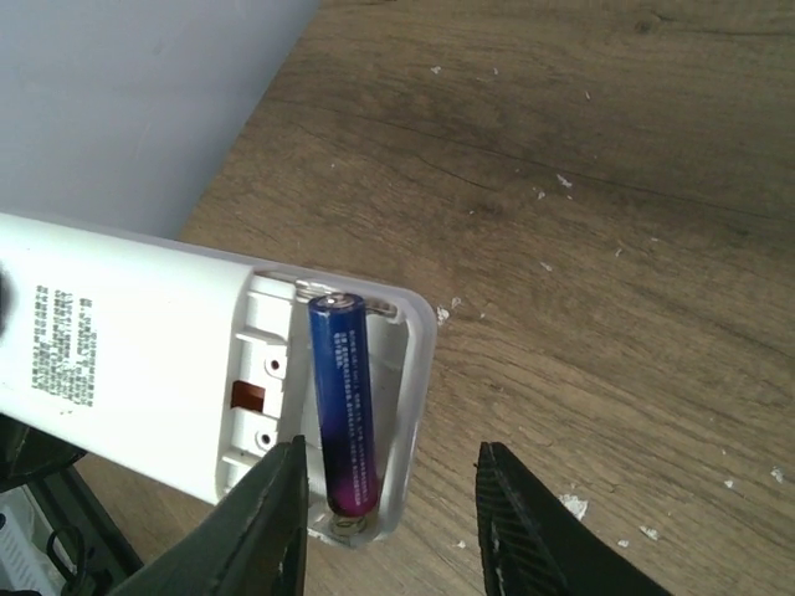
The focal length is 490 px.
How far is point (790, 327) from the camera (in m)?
0.28
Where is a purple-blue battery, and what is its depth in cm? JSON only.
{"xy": [338, 316], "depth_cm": 8.1}
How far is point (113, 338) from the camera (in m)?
0.11
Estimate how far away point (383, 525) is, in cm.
9.6
